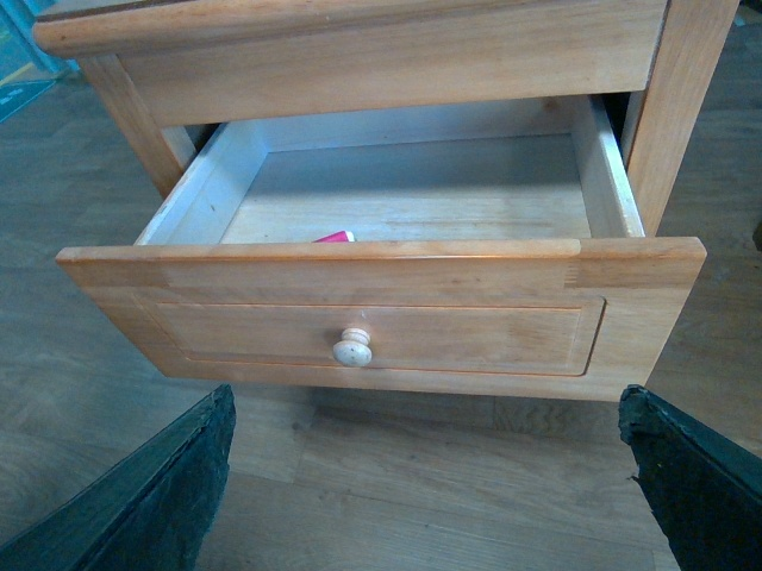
Are the gripper fingertips closer than 30 centimetres to the drawer located at (476, 333)? Format: JSON
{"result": true}

